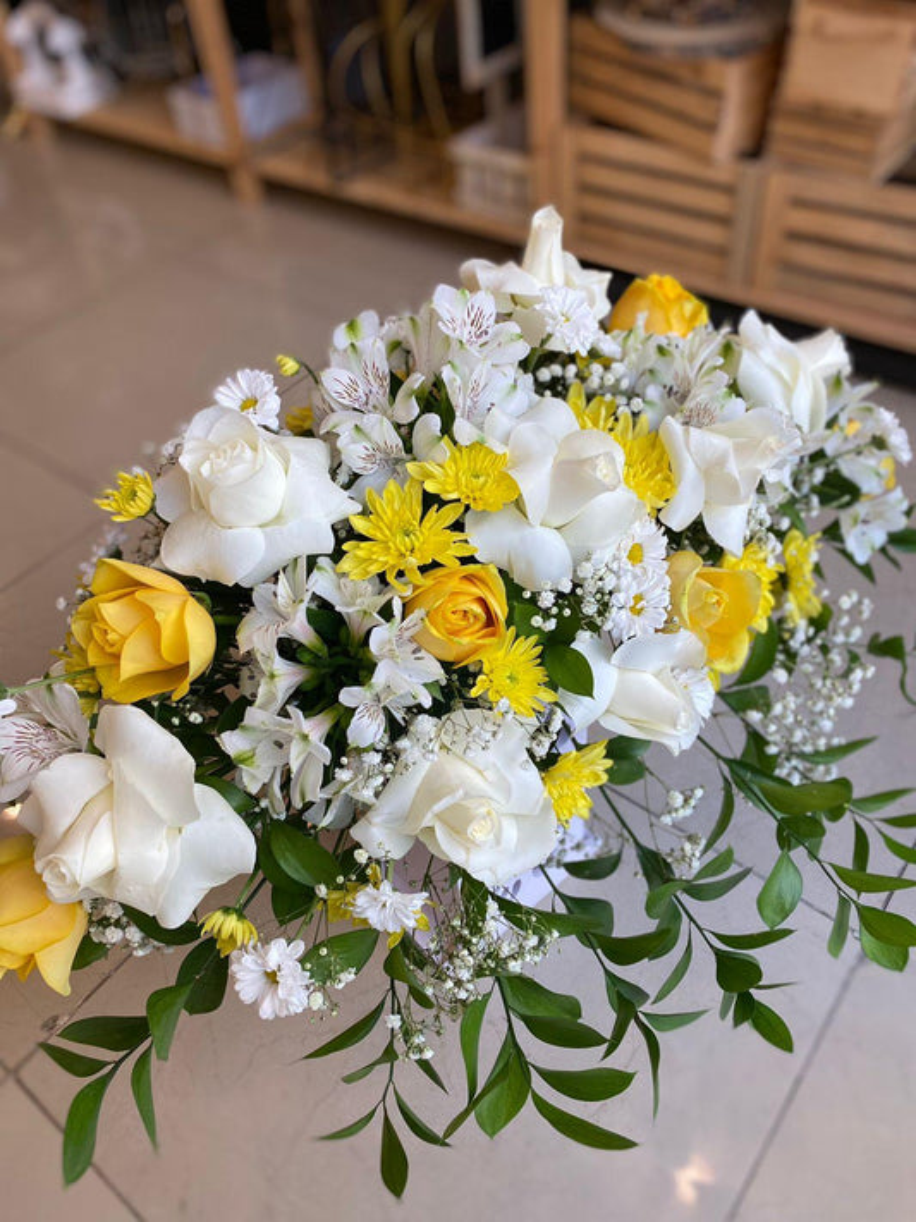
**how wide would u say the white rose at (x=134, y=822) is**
About 107 mm across.

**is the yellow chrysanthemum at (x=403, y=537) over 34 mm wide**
Yes.

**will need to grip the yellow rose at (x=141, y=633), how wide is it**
The yellow rose at (x=141, y=633): about 67 mm.

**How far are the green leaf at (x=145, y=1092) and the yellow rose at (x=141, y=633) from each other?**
I'd say 222 mm.

